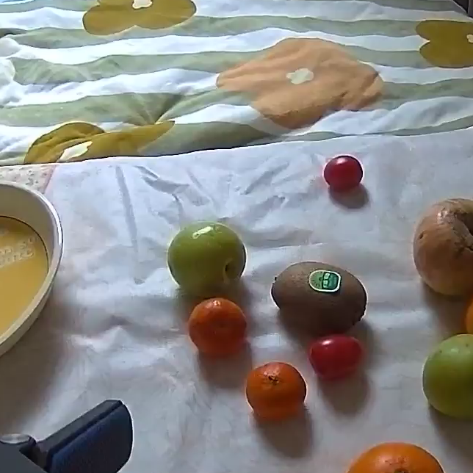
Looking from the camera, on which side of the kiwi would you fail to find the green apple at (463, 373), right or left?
Left

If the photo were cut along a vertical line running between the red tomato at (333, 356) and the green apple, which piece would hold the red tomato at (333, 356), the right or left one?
Left

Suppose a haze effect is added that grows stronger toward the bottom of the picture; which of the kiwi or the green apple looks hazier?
The green apple

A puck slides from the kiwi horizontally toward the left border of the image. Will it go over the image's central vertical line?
Yes

